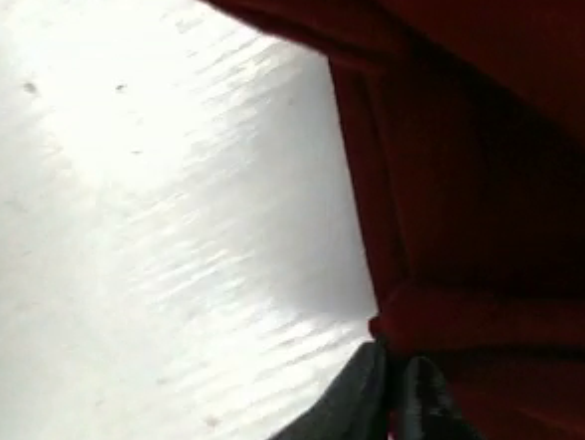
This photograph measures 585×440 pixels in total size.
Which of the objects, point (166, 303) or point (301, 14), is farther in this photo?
point (166, 303)

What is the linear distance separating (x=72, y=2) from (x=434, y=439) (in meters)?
0.100

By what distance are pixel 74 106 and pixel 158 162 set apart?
0.058 ft

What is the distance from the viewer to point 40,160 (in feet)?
0.518

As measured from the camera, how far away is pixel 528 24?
0.124 m

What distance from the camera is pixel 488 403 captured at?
156 mm

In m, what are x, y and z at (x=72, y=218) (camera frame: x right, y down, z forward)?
(-0.042, 0.000, 0.161)

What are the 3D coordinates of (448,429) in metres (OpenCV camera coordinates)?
(0.020, 0.027, 0.097)

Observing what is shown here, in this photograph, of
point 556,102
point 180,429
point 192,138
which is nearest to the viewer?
point 556,102

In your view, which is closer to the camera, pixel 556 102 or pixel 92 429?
pixel 556 102

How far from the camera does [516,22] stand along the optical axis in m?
0.125

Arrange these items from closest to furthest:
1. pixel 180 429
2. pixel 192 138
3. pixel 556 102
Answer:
pixel 556 102 < pixel 192 138 < pixel 180 429

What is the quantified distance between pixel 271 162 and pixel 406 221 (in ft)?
0.092

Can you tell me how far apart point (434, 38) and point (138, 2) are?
5.3cm

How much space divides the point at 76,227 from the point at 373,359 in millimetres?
67

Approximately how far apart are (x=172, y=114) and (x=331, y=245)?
39 mm

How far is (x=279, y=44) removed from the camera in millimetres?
144

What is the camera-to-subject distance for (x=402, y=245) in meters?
0.151

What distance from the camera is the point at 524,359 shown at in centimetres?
15.0

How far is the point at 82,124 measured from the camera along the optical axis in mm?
154

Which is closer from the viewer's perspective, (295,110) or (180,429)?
(295,110)

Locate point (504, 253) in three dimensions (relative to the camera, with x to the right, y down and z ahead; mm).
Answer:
(41, 7, 148)

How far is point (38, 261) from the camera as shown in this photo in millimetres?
166
